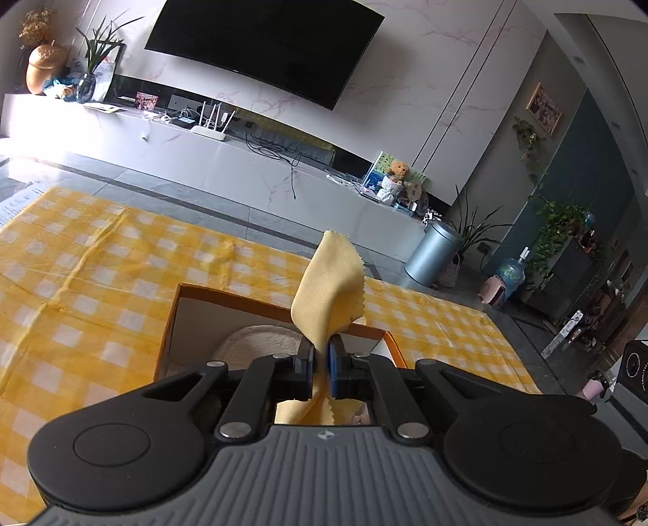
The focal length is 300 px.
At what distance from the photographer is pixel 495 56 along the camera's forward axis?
4.735 feet

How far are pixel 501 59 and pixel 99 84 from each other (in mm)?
2581

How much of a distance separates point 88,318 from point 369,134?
5.857 feet

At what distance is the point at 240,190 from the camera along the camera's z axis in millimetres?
1541

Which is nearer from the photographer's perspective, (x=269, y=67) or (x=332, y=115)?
(x=269, y=67)

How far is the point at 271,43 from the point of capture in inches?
48.32

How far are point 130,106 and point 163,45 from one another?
41.1cm

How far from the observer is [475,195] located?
208.8cm

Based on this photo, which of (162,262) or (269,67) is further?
(269,67)

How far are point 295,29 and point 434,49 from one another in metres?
0.865

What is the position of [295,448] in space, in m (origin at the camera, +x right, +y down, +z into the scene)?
(-0.006, 0.037, 0.056)

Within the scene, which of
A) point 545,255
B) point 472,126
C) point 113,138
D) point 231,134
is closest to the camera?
point 113,138

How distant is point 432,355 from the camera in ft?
1.695

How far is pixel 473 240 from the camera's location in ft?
6.846

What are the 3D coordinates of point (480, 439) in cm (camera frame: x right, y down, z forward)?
(3.4, 3.7, 5.3)

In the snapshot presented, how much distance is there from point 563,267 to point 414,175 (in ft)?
6.252

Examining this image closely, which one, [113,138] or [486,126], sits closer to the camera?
[113,138]

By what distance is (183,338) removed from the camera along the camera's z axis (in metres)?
0.258

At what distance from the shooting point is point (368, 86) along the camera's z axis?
1533 mm

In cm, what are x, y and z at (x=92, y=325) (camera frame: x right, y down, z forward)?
(-25.6, 6.0, 25.7)

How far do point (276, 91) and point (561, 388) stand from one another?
278.5 cm

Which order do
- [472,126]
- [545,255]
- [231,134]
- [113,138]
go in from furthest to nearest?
1. [545,255]
2. [472,126]
3. [231,134]
4. [113,138]

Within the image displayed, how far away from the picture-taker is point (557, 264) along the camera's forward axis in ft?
7.442
